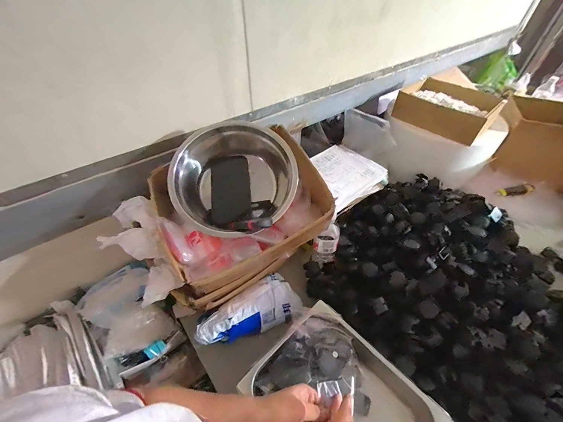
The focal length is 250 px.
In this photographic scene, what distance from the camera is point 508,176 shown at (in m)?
1.02

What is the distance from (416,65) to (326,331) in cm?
107.4

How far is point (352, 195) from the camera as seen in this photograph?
2.541 ft

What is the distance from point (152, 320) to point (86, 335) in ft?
0.49

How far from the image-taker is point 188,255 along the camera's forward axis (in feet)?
1.49

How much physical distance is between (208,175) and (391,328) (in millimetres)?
540

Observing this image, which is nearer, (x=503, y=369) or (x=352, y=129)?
(x=503, y=369)

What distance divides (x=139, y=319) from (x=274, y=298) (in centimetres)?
32.2

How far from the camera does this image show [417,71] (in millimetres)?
1046

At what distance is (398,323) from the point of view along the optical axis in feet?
1.87

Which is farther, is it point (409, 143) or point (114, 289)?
point (409, 143)

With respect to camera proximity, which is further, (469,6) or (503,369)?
(469,6)

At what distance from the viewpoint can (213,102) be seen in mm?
603

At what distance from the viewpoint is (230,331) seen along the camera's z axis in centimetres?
54.7

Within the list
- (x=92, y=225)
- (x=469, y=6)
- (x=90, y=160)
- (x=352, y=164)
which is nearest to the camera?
(x=90, y=160)

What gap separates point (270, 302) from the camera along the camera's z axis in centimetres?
60.7

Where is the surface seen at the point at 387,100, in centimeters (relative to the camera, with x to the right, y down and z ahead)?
(48.7, -50.9, 116.0)

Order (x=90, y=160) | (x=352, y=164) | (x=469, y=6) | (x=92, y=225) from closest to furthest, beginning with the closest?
(x=90, y=160)
(x=92, y=225)
(x=352, y=164)
(x=469, y=6)

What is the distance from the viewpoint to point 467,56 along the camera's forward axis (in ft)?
4.14

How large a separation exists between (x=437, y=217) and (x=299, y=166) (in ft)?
1.46

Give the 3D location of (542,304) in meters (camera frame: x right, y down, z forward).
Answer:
(0.573, 0.205, 0.554)

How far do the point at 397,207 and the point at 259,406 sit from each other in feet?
2.00

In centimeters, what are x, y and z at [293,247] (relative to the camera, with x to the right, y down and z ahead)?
(2.6, 8.0, 54.7)
